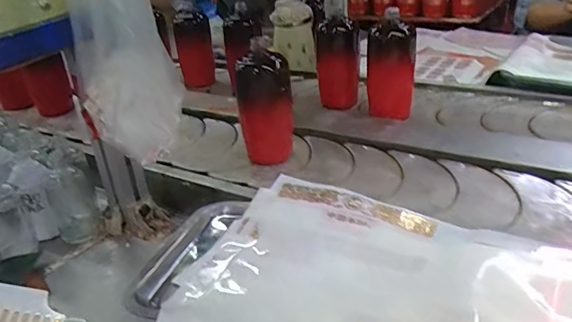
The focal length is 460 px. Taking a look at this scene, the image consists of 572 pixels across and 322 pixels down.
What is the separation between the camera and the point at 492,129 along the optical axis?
0.77 m

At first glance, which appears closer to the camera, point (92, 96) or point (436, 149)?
point (92, 96)

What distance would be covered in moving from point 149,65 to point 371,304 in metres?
0.33

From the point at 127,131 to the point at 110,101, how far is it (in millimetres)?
40

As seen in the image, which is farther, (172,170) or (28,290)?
(172,170)

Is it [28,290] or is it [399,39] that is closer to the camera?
[28,290]

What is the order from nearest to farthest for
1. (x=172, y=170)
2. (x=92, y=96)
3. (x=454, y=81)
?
(x=92, y=96) < (x=172, y=170) < (x=454, y=81)

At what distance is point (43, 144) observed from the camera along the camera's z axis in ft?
2.19

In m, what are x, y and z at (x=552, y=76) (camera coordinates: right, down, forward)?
(0.498, -0.158, 0.863)

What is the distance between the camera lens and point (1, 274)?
0.54 m

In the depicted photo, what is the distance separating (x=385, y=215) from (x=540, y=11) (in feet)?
3.33

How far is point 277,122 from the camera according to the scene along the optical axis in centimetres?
70.1

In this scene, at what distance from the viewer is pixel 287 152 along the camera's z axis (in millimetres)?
735

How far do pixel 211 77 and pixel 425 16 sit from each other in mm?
741

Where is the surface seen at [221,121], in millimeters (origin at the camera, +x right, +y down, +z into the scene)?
(-119, -73, 850)

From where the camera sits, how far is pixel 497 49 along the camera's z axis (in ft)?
3.88

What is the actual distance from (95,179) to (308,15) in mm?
662

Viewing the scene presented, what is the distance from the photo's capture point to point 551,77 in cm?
86.0

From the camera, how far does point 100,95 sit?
1.610ft

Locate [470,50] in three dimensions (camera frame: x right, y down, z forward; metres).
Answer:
(0.476, -0.284, 1.192)

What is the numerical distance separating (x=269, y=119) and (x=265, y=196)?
6.45 inches

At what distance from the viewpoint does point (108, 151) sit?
0.57 metres

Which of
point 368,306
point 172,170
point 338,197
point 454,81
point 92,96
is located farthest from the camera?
point 454,81
